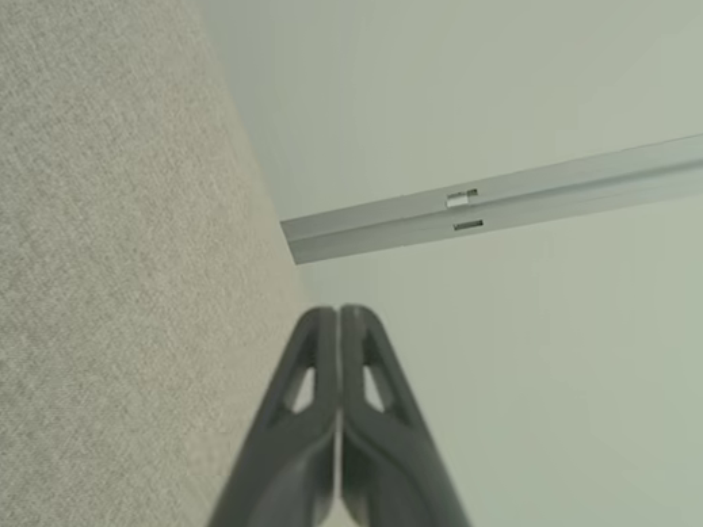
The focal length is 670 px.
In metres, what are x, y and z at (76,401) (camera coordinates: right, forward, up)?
(-0.087, 0.204, -0.044)

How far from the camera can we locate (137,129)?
275 mm

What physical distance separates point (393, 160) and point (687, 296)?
36.9 centimetres

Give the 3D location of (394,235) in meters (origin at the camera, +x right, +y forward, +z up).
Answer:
(0.052, 0.783, 0.032)

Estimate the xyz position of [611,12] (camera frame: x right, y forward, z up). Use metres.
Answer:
(0.240, 0.630, 0.231)

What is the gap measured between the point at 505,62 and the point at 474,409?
461 mm

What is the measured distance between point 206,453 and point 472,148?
1.744 feet

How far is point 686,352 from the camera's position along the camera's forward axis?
805 millimetres

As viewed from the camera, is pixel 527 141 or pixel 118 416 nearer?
pixel 118 416

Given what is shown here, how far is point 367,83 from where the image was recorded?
0.699 m

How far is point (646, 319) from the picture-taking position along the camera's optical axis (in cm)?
79.2

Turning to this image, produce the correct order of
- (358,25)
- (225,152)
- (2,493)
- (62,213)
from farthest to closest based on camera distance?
(358,25) → (225,152) → (62,213) → (2,493)

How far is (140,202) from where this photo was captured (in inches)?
10.43

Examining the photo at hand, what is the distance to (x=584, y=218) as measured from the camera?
0.743m

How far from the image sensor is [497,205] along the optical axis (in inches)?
29.48

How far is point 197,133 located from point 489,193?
1.565ft

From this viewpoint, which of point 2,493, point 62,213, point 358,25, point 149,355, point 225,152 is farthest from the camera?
point 358,25

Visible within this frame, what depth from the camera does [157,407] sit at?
0.248 m

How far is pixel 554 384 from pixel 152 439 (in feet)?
2.327

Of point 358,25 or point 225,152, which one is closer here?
point 225,152

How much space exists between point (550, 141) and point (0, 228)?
622mm

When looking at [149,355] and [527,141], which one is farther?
[527,141]

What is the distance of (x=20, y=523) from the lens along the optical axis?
0.175 meters
